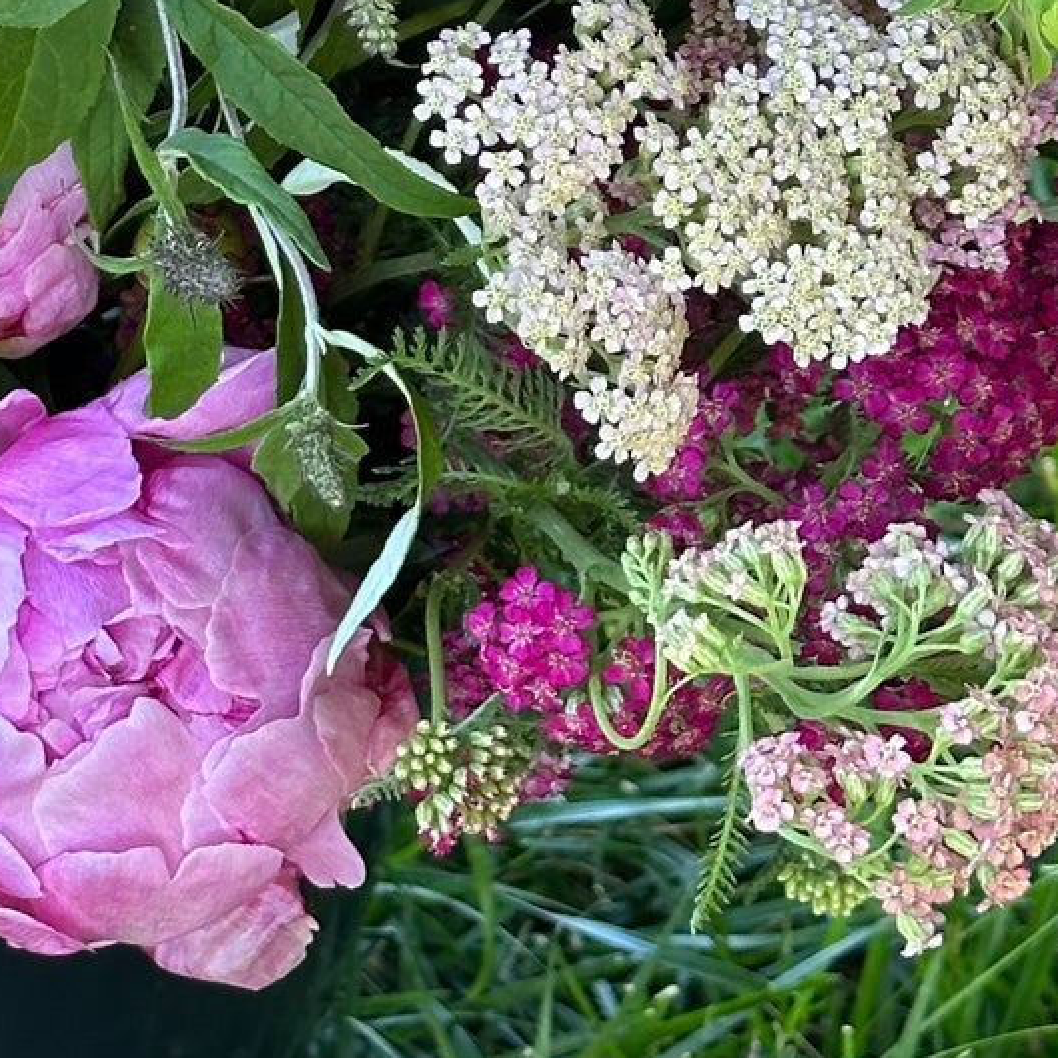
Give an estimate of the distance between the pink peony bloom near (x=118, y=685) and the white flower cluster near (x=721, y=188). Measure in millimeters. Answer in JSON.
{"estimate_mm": 139}
